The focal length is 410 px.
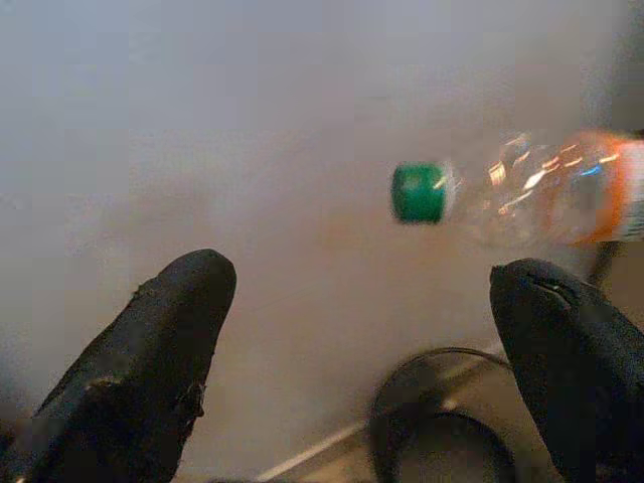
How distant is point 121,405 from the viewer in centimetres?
5.8

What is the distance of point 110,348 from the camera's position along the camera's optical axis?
0.202ft

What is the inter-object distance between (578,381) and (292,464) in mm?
769

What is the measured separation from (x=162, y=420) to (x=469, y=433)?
0.866 meters

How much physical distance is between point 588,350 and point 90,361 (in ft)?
0.253

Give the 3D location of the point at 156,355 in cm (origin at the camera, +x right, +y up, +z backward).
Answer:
(-2.7, -1.8, -6.3)

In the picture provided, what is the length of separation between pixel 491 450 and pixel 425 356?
0.972ft

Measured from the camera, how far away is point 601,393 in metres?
0.064

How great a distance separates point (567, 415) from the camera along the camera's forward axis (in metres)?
0.071

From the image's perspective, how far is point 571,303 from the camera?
7.5 centimetres

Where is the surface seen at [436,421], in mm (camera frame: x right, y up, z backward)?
(214, -353, -809)

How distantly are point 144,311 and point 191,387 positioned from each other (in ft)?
0.058

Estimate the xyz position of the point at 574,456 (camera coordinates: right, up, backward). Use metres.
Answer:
(0.041, -0.036, -0.069)

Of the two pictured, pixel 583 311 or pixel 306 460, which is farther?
pixel 306 460

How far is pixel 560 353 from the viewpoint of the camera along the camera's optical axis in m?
0.073

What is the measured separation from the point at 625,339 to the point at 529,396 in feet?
0.080

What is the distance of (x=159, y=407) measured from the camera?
6.5cm

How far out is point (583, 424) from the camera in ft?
0.220

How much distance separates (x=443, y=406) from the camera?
0.808 m
